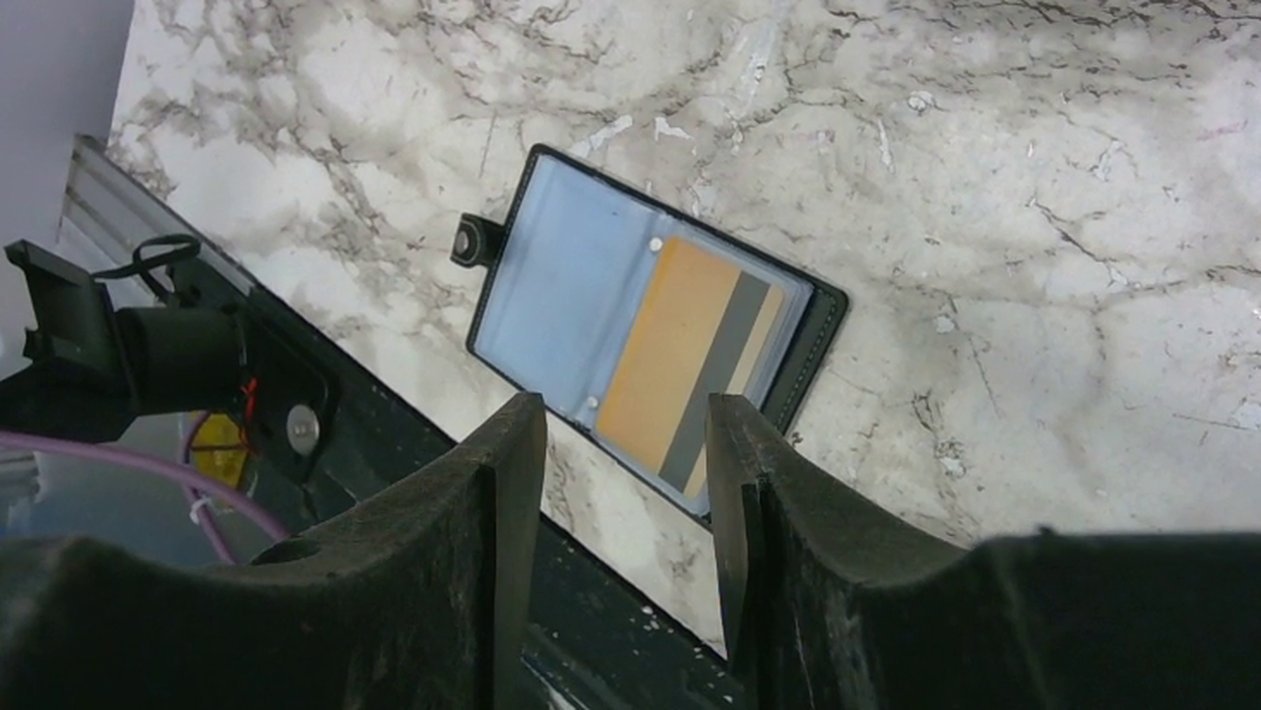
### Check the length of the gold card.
87 mm

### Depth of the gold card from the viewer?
274 mm

